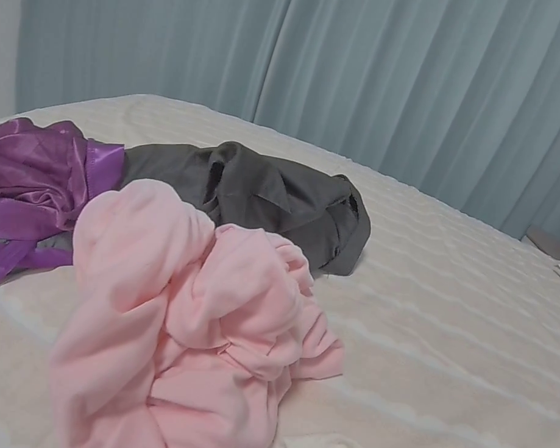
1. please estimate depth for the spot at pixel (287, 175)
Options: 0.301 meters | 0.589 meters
0.301 meters
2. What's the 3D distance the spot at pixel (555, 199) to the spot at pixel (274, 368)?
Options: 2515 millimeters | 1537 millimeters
1537 millimeters
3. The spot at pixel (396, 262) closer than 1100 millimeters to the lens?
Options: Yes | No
Yes
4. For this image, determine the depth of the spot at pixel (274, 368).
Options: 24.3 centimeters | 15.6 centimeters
15.6 centimeters
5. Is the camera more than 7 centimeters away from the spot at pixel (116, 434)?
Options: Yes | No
Yes
